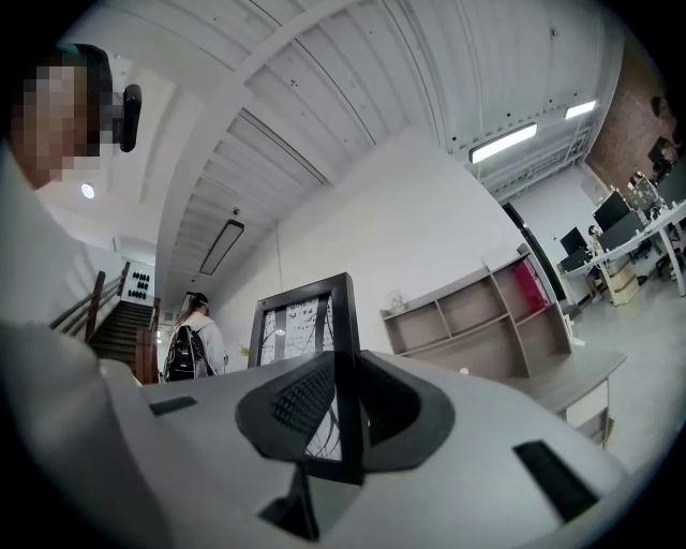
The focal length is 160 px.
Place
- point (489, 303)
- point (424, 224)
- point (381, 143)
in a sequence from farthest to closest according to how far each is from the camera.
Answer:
1. point (381, 143)
2. point (424, 224)
3. point (489, 303)

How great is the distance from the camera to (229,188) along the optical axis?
149.0cm

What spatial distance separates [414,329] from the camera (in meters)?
0.896

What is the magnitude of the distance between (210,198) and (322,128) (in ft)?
4.863

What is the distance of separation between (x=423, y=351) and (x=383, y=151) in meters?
1.771

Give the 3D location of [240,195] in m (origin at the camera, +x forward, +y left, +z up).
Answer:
(1.619, 1.236, 0.921)

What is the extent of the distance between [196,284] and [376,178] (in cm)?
381.1

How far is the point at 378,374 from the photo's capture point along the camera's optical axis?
3.45 inches

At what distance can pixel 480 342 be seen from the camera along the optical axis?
0.676 metres

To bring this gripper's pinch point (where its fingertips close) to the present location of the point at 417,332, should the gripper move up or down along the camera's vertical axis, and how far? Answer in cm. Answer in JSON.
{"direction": "down", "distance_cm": 29.7}

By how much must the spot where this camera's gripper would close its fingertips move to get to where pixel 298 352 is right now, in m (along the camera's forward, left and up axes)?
(0.017, 0.032, -0.012)

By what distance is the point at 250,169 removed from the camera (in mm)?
1411

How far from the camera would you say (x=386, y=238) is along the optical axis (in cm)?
115.2

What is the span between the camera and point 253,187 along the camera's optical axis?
1.591 meters

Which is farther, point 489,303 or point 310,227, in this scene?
point 310,227

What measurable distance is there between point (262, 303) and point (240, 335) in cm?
252.8

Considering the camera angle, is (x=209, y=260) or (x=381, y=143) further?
(x=209, y=260)

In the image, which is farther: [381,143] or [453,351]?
[381,143]

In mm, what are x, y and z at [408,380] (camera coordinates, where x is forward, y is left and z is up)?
(69, -31, -53)

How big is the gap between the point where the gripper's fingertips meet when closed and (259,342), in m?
0.081

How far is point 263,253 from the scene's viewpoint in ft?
7.090

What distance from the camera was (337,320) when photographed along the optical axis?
12.2cm

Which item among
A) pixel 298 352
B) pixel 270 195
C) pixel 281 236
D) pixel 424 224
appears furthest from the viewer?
pixel 281 236

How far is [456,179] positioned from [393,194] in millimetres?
487

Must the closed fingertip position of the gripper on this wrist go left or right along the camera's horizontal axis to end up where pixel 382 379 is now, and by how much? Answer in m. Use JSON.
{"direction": "right", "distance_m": 0.029}

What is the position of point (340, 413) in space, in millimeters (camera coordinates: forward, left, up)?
(99, 4, -104)
